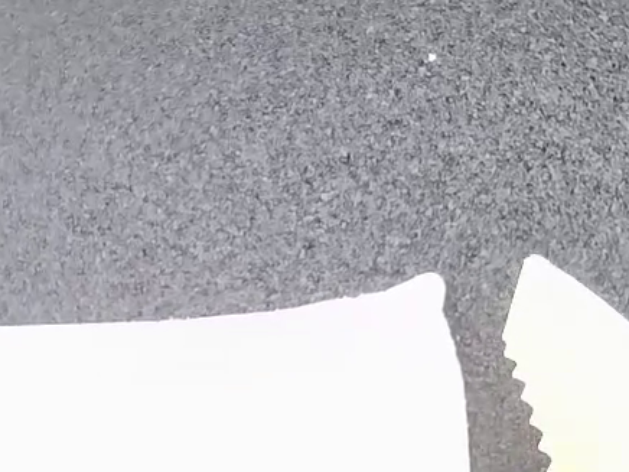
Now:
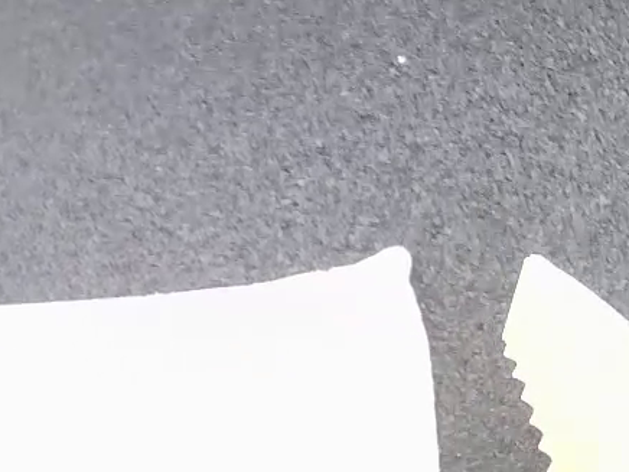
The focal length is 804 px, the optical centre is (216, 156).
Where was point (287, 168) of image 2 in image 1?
[309, 179]
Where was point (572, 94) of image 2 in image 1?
[617, 99]
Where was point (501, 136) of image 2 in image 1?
[541, 146]
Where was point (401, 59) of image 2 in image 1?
[432, 57]
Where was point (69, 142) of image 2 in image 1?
[74, 147]
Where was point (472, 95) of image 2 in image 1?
[510, 100]
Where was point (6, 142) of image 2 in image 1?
[7, 146]
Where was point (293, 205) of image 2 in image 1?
[316, 222]
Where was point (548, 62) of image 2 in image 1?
[592, 63]
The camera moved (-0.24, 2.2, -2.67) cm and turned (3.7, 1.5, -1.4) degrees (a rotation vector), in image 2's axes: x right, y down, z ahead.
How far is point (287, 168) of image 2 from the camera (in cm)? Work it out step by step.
Same point in image 1: (309, 179)
Lens distortion: small
With the camera's turn undone = (309, 179) rotated by (-3.7, -1.5, 1.4) degrees = (287, 233)
Shift in y = 233 − 168 = 65 px
Pixels from centre = 233 − 156 = 77 px
Depth = (focal length × move down − pixels from centre × move ahead) ÷ shift = (804 × 2.2 − 77 × (-2.67)) ÷ 65 = (1768.8 − (-205.59)) ÷ 65 = 1974.39 ÷ 65 = 30.4 cm
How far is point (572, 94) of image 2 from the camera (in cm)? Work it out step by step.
Same point in image 1: (617, 99)
Lens distortion: too large to triangulate
Depth by eye ≈ 26.1 cm
